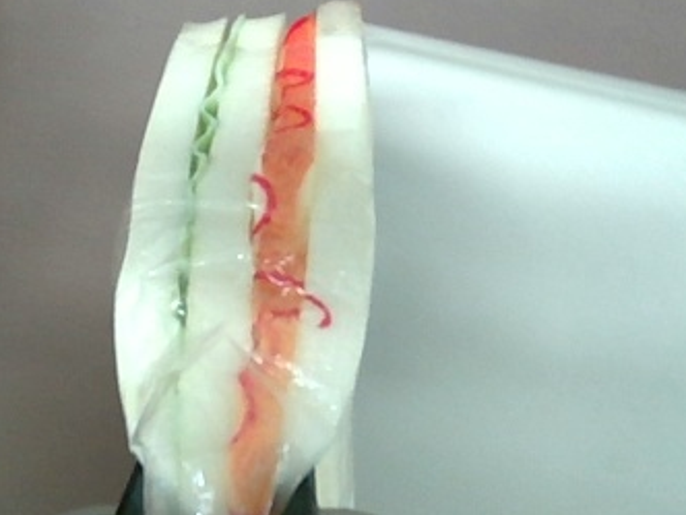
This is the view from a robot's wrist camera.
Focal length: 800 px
1. Distance of the surface at <680, 416> from the lens, in centimetres? Number only.
36.6
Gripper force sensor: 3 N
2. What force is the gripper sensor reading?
3 N
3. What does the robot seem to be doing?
Holding up a food item
4. Estimate depth: the sandwich seen at <248, 309>. Use centimetres. Number only.
13.4
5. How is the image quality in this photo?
The image is somewhat soft and grainy, with washed-out bright areas.
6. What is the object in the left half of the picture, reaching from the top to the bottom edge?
A wrapped sandwich
